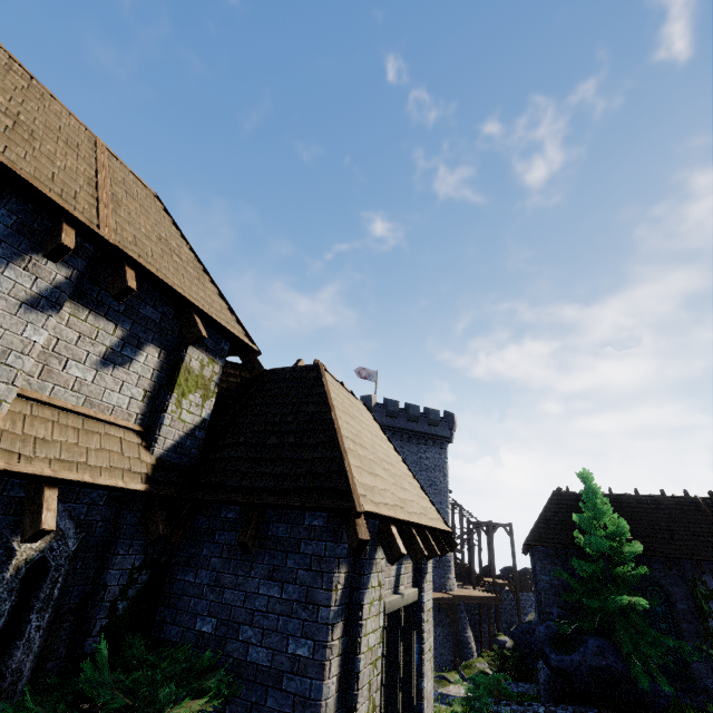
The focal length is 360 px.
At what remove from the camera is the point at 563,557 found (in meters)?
20.3

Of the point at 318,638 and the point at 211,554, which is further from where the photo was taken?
the point at 211,554

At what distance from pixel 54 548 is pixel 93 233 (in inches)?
156

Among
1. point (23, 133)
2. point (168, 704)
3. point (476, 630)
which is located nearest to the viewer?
point (168, 704)

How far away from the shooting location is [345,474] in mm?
5039

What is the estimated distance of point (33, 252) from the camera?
4367 mm

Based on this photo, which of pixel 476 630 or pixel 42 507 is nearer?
pixel 42 507

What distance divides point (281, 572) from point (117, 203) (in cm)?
645

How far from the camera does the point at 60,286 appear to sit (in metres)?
4.60

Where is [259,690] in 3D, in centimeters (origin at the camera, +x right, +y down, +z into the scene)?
(-124, 424, 453)

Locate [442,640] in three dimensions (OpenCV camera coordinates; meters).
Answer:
(7.39, 24.27, 30.52)

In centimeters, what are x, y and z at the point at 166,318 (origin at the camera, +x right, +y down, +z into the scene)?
(-334, -68, 627)

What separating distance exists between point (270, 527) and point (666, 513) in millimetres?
24767

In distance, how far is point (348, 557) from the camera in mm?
5184

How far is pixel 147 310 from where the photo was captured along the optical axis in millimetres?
5945

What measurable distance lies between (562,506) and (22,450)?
25970mm

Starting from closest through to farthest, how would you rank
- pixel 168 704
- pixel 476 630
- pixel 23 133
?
1. pixel 168 704
2. pixel 23 133
3. pixel 476 630

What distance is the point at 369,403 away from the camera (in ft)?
120

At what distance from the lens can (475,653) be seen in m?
30.6

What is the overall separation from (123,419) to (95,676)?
3045 millimetres

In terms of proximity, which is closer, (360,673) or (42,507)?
(42,507)

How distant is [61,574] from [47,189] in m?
4.71

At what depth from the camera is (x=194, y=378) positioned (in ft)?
21.1
